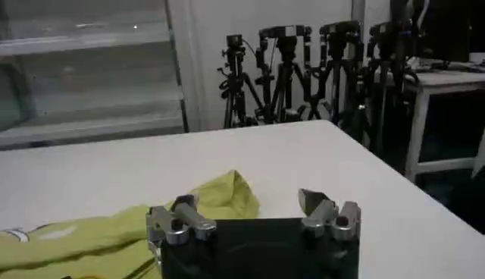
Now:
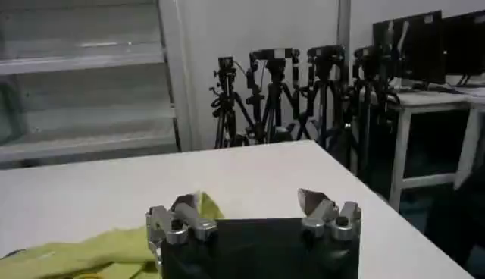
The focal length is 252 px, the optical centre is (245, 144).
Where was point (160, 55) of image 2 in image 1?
[166, 34]
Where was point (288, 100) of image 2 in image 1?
[299, 81]
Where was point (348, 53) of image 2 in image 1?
[363, 31]
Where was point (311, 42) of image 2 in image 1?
[323, 18]
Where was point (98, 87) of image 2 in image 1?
[104, 69]
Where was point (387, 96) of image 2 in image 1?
[405, 76]
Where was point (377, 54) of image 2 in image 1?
[395, 31]
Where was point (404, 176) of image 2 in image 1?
[419, 160]
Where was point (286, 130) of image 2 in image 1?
[296, 112]
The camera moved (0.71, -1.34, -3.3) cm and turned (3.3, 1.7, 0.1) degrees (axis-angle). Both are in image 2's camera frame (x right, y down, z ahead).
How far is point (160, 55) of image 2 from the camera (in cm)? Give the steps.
Same point in image 1: (166, 34)
Lens distortion: small
With the camera's turn undone = (166, 34) rotated by (-3.3, -1.7, -0.1) degrees = (159, 50)
Parallax in y = 50 − 55 = -5 px, too small to triangulate
Depth by eye ≈ 108.7 cm
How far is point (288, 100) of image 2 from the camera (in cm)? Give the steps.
Same point in image 1: (299, 81)
Lens distortion: small
With the camera's turn undone = (299, 81) rotated by (-3.3, -1.7, -0.1) degrees = (291, 96)
Parallax in y = 96 − 100 = -4 px, too small to triangulate
Depth by eye ≈ 144.0 cm
